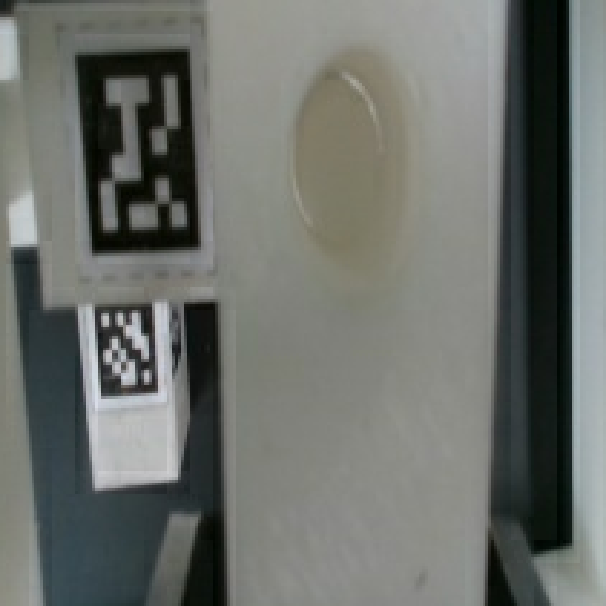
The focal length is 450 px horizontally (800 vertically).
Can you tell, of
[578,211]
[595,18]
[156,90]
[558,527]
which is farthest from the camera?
[558,527]

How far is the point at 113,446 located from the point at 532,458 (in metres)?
0.176

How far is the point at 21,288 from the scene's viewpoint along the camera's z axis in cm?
18.7

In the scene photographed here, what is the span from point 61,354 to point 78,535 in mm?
48

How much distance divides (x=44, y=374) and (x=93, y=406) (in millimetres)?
44

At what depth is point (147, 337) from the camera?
6.38 inches

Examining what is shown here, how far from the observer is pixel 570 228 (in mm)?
185

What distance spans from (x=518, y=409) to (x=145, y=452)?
156 millimetres

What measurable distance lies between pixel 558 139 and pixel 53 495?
0.229 metres

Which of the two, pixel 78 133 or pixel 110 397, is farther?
pixel 110 397

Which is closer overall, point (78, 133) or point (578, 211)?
point (78, 133)

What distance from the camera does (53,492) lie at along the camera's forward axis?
0.660 ft

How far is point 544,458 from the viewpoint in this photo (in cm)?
20.2

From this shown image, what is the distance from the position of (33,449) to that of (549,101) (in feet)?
0.750

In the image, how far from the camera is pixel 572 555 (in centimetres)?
20.3

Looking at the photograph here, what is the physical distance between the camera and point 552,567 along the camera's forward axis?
0.202 metres

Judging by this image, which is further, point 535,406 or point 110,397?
point 535,406

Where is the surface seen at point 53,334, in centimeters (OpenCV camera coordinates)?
(-10.3, 0.7, 19.0)

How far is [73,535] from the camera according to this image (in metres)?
0.205

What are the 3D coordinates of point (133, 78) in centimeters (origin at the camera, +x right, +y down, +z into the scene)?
(-3.1, -2.3, 8.3)

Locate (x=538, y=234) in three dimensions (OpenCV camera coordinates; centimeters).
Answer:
(9.7, -1.6, 18.6)

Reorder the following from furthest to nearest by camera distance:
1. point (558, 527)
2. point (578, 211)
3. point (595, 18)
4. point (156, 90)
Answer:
point (558, 527)
point (578, 211)
point (595, 18)
point (156, 90)

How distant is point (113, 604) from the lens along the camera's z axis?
0.211 m
